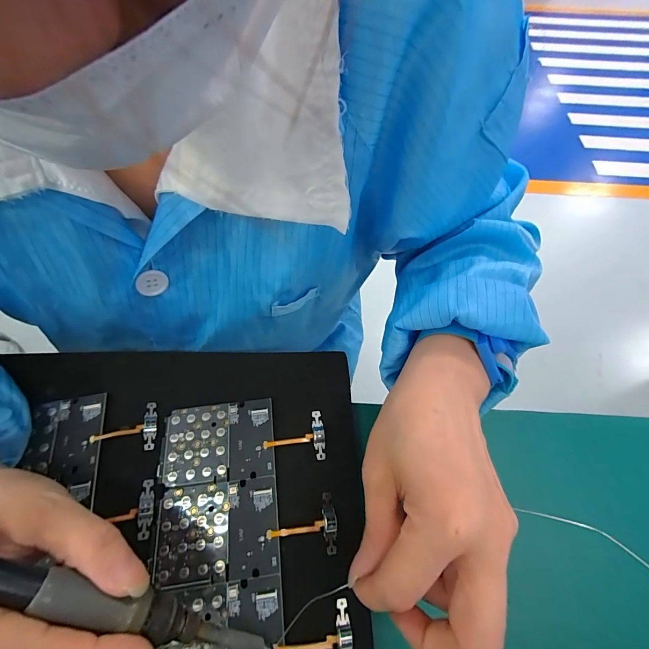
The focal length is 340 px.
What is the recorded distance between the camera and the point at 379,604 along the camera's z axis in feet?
0.484

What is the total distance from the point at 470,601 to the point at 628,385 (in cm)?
159.0

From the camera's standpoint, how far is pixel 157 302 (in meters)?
0.238

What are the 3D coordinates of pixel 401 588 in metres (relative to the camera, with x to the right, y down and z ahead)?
(0.033, 0.111, 0.142)

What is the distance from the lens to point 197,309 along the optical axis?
0.250 m

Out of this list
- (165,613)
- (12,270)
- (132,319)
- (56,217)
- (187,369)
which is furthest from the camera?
(187,369)

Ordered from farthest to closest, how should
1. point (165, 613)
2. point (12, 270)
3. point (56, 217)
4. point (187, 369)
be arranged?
point (187, 369) → point (12, 270) → point (56, 217) → point (165, 613)

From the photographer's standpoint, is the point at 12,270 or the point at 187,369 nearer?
the point at 12,270

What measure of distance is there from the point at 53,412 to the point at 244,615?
0.197 m

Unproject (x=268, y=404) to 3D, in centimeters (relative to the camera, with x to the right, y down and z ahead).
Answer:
(-4.3, 6.2, 26.0)

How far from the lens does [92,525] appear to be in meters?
0.151

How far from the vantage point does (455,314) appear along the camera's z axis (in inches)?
7.47

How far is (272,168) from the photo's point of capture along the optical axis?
6.98 inches

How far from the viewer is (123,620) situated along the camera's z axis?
0.144 m

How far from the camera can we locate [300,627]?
195mm

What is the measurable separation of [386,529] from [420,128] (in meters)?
0.210

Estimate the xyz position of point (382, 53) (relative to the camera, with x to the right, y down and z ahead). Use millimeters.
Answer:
(27, -124, 154)

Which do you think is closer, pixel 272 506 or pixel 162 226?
pixel 162 226

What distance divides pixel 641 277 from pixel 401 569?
1970mm

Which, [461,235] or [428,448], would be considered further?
[461,235]

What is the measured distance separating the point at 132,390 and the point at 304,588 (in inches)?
7.47

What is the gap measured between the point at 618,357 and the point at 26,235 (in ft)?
5.999

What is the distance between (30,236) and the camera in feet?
0.631
